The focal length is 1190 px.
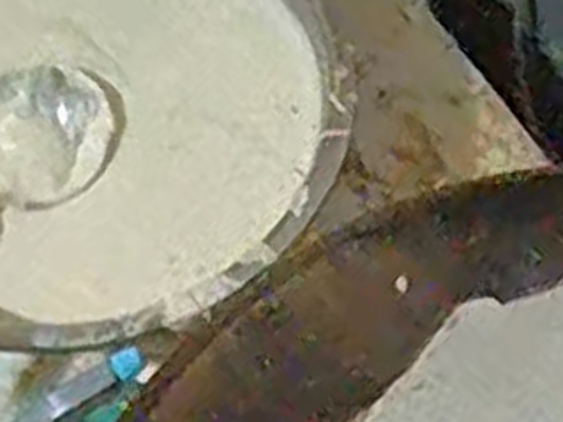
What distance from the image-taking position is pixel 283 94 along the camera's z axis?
2.840 ft

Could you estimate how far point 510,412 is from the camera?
20.23 inches

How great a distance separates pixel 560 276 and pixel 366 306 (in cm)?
8.8

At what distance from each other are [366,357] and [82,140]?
384 millimetres

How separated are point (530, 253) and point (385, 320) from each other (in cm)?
7.3

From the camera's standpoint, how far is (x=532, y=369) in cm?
52.4

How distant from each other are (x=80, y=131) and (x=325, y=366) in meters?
0.38

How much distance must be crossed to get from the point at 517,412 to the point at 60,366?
36.5cm

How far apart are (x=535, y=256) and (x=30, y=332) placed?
0.34 m

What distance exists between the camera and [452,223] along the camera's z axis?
1.826 feet

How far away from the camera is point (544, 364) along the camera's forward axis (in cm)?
52.5

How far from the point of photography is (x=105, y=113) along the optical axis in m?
0.85

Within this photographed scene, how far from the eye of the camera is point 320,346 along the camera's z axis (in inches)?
20.79

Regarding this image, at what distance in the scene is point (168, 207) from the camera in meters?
0.85

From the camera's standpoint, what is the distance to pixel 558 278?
544mm

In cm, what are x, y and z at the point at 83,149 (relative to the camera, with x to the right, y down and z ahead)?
(-14.2, -4.4, 84.6)

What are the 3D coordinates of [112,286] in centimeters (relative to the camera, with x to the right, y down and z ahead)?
(-11.9, 5.3, 83.2)

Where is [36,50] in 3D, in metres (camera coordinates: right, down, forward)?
(-0.180, -0.117, 0.856)
